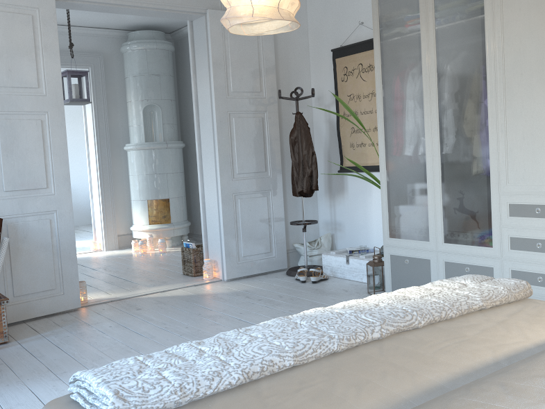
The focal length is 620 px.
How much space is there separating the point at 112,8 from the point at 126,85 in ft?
9.76

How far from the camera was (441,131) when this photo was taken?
631cm

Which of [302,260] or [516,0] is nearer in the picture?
[516,0]

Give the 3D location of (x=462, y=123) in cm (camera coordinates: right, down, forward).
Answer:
(195, -83, 625)

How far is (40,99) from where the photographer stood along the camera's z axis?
175 inches

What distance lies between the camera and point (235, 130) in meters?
5.41

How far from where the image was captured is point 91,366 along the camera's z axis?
333cm

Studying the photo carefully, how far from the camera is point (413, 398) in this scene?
1250 millimetres

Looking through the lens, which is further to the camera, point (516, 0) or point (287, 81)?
point (287, 81)

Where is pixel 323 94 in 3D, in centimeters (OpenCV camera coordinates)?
(49, -104, 585)

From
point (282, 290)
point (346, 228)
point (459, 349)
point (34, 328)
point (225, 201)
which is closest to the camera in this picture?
point (459, 349)

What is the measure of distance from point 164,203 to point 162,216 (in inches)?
6.2

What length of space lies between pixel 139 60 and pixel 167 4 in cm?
272

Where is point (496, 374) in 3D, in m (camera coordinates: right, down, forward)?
(0.45, 0.34, 1.23)

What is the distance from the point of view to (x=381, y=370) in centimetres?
140

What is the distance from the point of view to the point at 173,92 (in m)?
7.94

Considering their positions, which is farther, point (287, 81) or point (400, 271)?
point (287, 81)

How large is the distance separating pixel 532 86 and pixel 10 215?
346 centimetres

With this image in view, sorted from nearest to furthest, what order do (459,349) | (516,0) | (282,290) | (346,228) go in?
1. (459,349)
2. (516,0)
3. (282,290)
4. (346,228)

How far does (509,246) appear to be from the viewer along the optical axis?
3.50 metres

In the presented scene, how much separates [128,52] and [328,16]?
307cm

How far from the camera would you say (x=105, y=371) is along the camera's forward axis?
1397 millimetres

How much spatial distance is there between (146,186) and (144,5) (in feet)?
10.3
